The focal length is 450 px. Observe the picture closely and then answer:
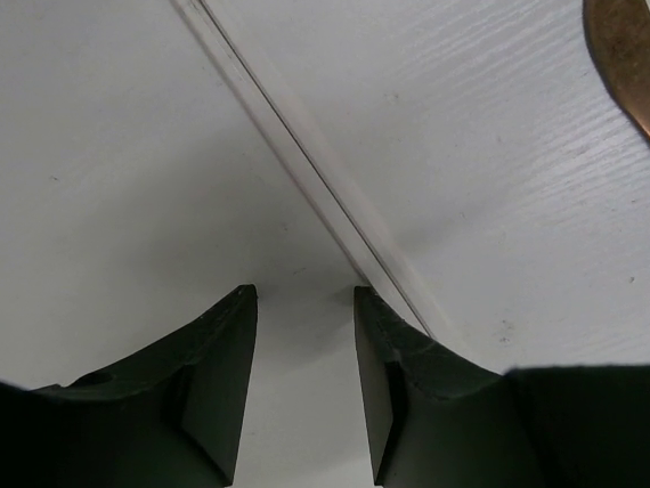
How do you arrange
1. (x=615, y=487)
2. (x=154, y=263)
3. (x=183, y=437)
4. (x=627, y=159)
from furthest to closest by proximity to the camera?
1. (x=154, y=263)
2. (x=627, y=159)
3. (x=183, y=437)
4. (x=615, y=487)

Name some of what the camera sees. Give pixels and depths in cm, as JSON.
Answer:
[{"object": "copper knife", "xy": [624, 46], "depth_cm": 11.7}]

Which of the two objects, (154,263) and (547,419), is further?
(154,263)

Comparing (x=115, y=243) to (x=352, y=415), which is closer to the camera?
(x=115, y=243)

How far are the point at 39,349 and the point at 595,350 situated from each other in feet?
0.67

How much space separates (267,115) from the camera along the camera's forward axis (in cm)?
12.9

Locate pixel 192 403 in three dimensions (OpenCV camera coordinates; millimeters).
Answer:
(-24, 28, 78)

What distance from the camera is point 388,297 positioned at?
151 millimetres

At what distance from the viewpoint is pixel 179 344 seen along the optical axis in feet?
0.30

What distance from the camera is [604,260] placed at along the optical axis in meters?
0.14

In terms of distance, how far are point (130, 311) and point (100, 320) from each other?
1.3 cm

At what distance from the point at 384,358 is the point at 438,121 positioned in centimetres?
7.4

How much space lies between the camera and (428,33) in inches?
4.66

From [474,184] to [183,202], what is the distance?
0.296 feet

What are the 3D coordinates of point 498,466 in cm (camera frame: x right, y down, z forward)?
(1.6, 2.0, 4.0)

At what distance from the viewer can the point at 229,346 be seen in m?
0.11

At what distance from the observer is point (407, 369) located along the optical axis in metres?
0.08

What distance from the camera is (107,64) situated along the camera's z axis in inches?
4.90
